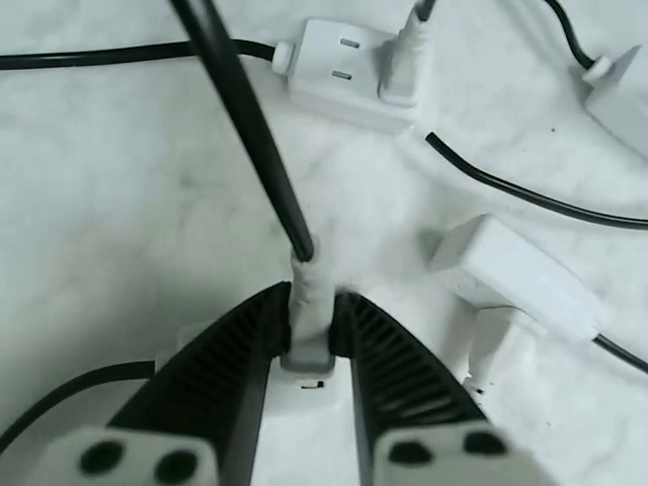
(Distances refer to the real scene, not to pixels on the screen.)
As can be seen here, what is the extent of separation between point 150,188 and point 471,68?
0.132 m

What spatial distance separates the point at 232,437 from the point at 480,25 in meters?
0.182

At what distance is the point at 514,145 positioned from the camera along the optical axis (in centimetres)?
18.1

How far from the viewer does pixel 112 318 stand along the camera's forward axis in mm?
149

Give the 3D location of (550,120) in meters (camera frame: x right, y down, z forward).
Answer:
(0.087, -0.049, 0.185)

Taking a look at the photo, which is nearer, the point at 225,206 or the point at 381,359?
the point at 381,359

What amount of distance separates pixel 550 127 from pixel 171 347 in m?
0.165

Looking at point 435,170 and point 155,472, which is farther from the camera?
point 435,170

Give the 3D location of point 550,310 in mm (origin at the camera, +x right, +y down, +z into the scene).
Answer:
(67, 21, 141)

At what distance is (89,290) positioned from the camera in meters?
0.149

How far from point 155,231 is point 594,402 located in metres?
0.167

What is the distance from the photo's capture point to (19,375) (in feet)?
0.465

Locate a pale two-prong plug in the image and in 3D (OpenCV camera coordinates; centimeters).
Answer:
(307, 340), at (-0.7, 2.7, 12.7)

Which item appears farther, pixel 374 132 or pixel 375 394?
pixel 374 132

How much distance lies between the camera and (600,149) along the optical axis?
0.185 metres

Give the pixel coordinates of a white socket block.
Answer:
[305, 389]

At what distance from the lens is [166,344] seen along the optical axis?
150mm

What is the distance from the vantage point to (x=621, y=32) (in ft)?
0.651

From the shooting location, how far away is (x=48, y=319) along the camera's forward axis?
5.74 inches
